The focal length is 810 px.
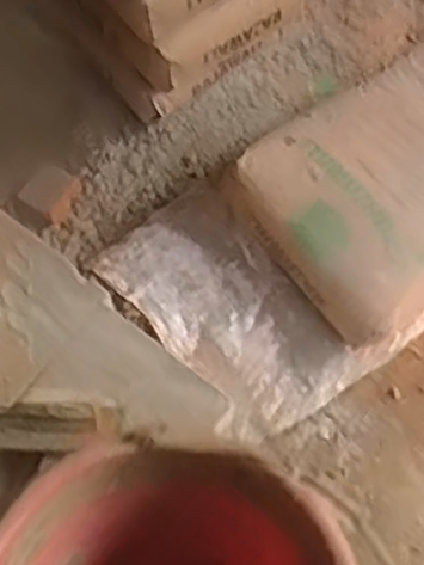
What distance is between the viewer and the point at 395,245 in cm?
132.1

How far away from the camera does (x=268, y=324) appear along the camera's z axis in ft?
4.644

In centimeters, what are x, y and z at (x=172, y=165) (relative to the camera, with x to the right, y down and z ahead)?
(-8.1, -24.0, 163.8)

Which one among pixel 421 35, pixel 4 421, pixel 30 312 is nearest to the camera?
pixel 4 421

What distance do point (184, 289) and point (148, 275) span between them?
0.072 metres

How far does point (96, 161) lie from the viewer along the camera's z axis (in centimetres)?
164.6

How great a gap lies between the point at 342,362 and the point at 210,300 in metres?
0.247

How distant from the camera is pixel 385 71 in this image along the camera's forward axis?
5.063ft

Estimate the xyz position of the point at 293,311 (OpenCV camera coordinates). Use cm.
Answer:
(14.0, 4.7, 142.4)

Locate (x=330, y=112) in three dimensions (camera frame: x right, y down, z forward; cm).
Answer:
(21.3, -30.5, 143.8)

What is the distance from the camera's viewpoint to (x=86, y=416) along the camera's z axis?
89.4 centimetres

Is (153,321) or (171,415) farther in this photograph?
(153,321)

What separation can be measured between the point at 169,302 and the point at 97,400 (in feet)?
1.668

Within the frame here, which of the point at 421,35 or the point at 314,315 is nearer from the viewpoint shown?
the point at 314,315

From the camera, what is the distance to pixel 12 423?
90.6 cm

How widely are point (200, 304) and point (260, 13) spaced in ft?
1.961

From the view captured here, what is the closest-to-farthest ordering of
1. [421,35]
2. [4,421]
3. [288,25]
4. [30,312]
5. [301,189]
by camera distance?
[4,421], [30,312], [301,189], [288,25], [421,35]

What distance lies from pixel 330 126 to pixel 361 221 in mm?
198

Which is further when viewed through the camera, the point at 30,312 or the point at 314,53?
the point at 314,53

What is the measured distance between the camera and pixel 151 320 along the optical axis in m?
1.447

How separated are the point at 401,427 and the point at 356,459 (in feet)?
0.342

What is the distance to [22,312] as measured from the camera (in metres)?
1.014

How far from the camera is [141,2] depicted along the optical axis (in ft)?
4.429
